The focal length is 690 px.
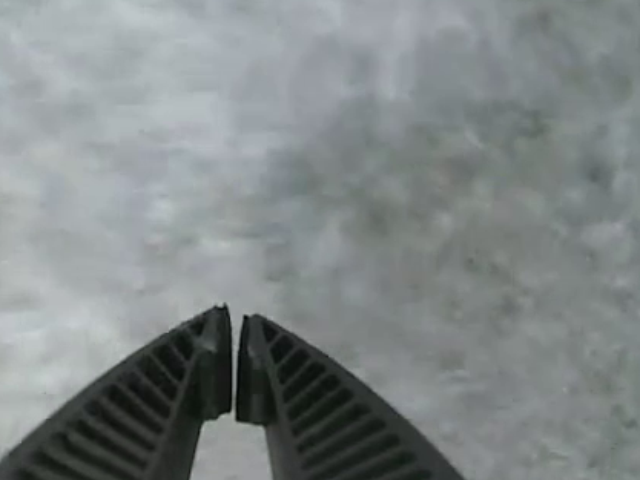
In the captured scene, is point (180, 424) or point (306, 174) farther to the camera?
point (306, 174)

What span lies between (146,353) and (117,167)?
0.185 ft

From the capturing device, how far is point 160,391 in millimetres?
109

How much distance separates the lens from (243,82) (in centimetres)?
15.1

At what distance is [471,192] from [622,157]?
0.105 ft

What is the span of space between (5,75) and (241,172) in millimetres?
58

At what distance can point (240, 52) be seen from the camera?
0.151m

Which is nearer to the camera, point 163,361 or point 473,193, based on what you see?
point 163,361

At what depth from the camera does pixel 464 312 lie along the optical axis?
154mm

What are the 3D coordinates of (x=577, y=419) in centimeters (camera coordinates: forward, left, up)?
(15.6, -5.6, -3.9)

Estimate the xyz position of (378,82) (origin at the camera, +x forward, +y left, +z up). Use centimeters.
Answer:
(15.0, -1.3, 3.4)

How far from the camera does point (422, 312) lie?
154 millimetres

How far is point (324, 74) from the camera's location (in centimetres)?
15.0

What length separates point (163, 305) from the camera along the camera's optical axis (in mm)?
156

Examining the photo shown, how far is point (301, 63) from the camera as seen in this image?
150 mm

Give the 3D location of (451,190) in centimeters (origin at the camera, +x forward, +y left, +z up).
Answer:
(15.2, -2.9, 1.1)

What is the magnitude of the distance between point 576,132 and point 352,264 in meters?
0.055

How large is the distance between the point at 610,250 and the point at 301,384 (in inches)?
3.12

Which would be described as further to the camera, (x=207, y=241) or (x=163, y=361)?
(x=207, y=241)

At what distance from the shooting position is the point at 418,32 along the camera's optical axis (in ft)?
0.488

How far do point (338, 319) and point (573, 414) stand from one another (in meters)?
0.055
